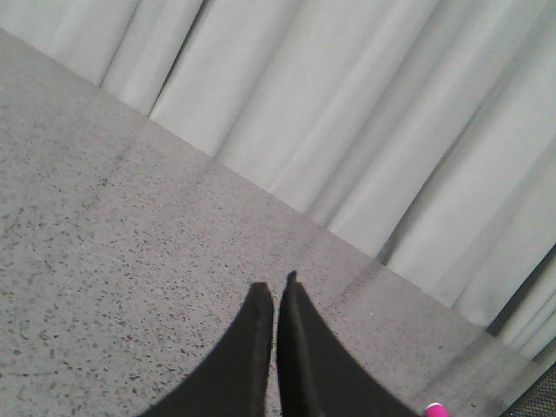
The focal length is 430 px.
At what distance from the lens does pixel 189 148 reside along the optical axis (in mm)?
571

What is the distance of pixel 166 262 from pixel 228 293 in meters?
0.051

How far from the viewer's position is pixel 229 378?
0.070 meters

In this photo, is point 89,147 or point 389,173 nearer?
point 89,147

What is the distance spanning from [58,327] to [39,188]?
0.126m

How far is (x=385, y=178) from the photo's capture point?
24.15 inches

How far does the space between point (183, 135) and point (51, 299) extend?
39.8 cm

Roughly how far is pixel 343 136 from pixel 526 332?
0.462 m

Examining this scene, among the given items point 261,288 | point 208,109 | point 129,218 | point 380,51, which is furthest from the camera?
point 208,109

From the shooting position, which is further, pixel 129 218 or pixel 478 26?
pixel 478 26

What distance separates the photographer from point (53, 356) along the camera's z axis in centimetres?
19.2

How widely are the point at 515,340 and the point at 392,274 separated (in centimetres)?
26.7

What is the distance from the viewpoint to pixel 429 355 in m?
0.457

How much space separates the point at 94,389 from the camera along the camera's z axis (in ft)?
0.623

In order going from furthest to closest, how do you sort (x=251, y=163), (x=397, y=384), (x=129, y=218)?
(x=251, y=163) → (x=397, y=384) → (x=129, y=218)

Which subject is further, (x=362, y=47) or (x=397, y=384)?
(x=362, y=47)

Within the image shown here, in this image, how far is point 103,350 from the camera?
0.211 meters

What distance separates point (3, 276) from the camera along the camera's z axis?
0.213 m

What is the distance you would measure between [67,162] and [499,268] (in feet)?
2.149

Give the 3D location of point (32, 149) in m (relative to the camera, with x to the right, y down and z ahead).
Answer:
(-0.191, -0.032, 0.336)

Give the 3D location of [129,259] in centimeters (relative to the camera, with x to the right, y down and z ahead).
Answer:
(-9.9, 4.5, 28.6)

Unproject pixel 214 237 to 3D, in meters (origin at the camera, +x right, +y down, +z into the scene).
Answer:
(-0.058, 0.042, 0.388)

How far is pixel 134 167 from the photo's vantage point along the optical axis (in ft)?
1.378
